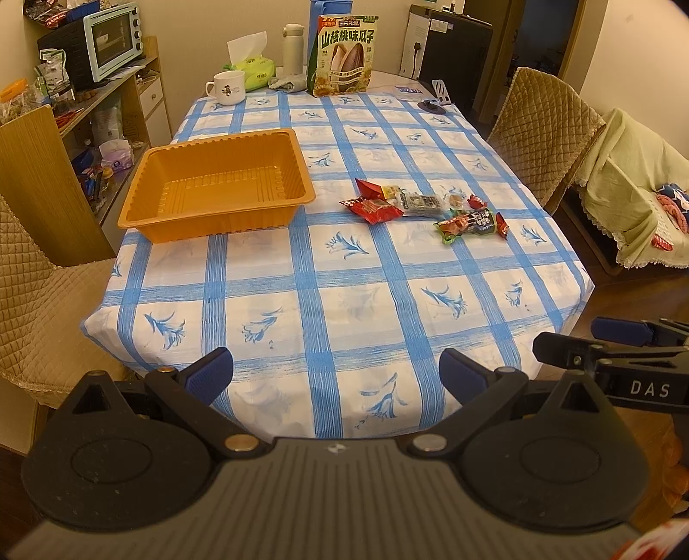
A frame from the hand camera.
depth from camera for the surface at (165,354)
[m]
Around 0.318 metres
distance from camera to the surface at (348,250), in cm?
Around 44.0 centimetres
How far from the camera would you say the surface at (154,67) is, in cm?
Around 115.2 centimetres
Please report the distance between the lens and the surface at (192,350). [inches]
Around 12.8 inches
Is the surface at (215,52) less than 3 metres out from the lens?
Yes
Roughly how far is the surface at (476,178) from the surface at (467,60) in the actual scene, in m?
Around 0.892 metres
